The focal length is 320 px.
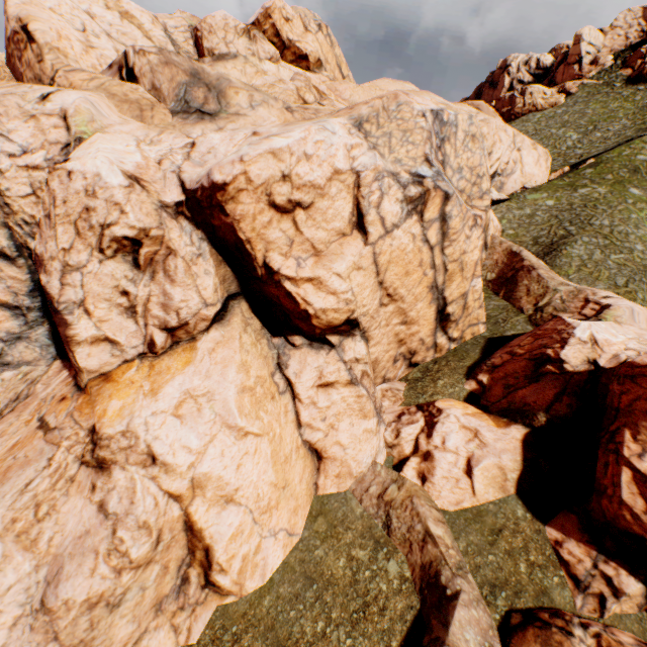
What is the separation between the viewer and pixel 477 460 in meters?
15.3

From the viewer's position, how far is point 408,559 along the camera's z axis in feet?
42.4

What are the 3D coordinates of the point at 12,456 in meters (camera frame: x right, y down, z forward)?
(-12.27, 5.25, 12.77)

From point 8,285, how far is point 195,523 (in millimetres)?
16188

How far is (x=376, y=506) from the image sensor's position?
1468 centimetres

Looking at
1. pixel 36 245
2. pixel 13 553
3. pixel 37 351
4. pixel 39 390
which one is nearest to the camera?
pixel 13 553

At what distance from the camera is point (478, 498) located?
14609 millimetres

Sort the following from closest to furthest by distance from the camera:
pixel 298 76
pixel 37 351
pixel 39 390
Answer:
pixel 39 390
pixel 37 351
pixel 298 76

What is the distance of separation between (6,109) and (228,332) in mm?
16017

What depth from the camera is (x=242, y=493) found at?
1296 cm

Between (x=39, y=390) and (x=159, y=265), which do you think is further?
(x=39, y=390)

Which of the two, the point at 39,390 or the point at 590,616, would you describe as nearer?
the point at 590,616

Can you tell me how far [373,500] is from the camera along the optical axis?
1489cm

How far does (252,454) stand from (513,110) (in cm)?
7736

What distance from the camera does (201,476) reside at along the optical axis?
12578 mm

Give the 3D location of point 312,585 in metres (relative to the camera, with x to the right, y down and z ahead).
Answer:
(-0.41, 10.15, 12.52)

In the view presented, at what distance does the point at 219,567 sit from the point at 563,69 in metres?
98.2

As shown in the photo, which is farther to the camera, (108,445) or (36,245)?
(36,245)

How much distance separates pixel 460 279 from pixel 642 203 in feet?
79.5

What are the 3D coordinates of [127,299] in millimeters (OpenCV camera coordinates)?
(-8669, -1053, 14336)

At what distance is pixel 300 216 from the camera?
1449cm

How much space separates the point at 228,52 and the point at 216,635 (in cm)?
3989

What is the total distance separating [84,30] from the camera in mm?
24266
